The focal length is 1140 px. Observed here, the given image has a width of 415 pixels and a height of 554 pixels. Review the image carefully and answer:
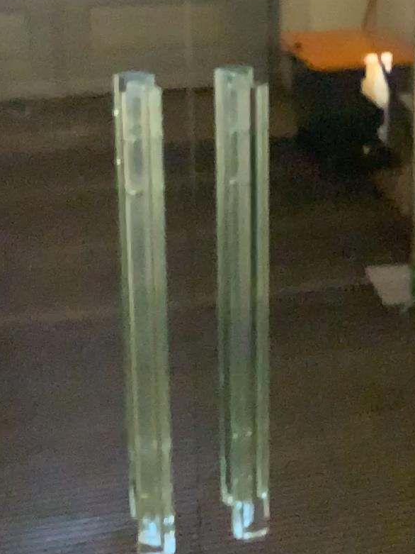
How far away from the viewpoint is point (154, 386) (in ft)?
9.09

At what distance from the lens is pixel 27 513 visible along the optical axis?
12.1 ft

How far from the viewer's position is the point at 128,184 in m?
2.63

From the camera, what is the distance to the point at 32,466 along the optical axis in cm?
392

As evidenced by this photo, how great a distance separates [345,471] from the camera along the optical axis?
12.6 feet

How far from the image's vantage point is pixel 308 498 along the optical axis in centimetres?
369

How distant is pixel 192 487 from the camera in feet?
9.58
